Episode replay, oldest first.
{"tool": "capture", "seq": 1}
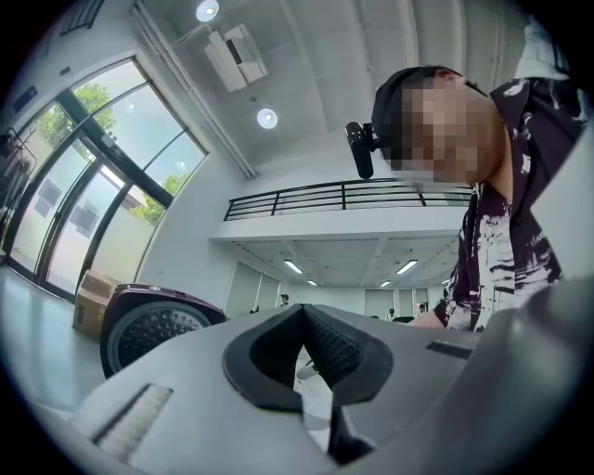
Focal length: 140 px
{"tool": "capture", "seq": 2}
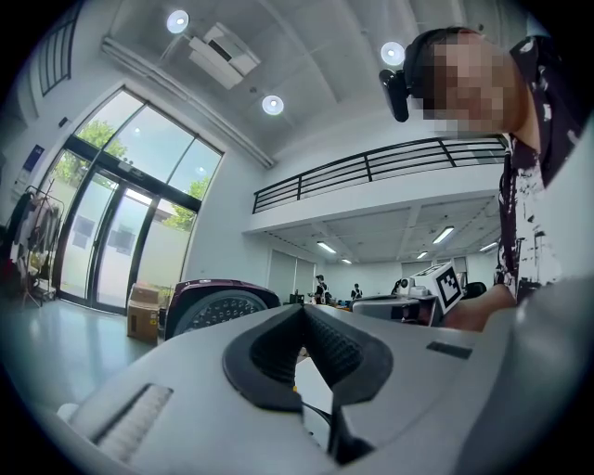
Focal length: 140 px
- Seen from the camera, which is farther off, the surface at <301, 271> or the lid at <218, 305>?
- The surface at <301, 271>.
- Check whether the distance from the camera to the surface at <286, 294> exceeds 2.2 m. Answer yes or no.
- Yes.
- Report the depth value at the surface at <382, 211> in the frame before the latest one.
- Roughly 2.22 m.
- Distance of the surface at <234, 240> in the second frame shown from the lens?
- Roughly 3.40 m.
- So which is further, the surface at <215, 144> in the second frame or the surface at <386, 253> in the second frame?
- The surface at <386, 253> in the second frame.
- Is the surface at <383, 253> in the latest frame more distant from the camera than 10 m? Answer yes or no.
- No.
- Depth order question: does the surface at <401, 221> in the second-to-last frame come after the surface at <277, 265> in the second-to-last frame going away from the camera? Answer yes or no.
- No.
